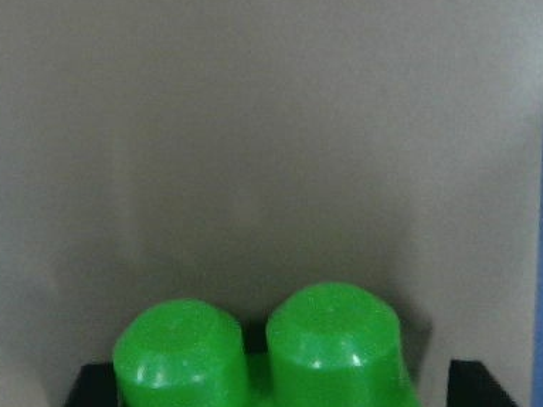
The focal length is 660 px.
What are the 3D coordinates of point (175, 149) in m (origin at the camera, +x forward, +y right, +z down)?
(0.136, -0.020, -0.011)

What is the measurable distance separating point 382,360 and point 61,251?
7.2 cm

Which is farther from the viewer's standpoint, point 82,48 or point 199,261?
point 199,261

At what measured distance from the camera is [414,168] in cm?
14.0

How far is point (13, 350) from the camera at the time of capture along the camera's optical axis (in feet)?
0.51

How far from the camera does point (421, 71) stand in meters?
0.13

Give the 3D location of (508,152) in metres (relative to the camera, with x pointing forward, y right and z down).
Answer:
(0.139, 0.049, -0.011)

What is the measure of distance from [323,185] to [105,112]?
0.05m

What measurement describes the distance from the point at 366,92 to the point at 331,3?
1.9 cm

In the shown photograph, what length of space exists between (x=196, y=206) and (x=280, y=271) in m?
0.02

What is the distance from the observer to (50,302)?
0.15 meters

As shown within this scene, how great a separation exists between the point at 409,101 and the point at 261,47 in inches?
1.25

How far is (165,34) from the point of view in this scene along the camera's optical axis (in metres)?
0.13

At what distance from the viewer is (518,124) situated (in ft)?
0.45

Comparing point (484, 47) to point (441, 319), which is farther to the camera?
point (441, 319)

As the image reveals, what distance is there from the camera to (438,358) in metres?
0.16

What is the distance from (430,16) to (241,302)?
74 mm

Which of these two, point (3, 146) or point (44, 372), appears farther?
point (44, 372)

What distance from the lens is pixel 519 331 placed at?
159 millimetres

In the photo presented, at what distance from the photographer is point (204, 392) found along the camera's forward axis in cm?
12.7

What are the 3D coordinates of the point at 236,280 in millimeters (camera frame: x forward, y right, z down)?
(150, -8, 17)
